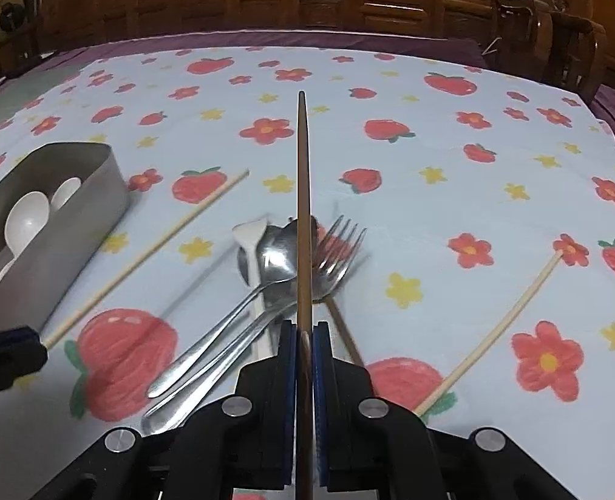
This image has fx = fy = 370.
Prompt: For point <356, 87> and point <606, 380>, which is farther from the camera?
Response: point <356, 87>

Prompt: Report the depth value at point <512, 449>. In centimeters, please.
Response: 6.0 cm

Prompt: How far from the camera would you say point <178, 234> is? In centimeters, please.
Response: 27.6 cm

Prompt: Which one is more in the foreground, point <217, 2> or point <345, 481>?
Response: point <345, 481>

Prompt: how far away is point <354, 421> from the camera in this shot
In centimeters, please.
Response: 7.7 cm

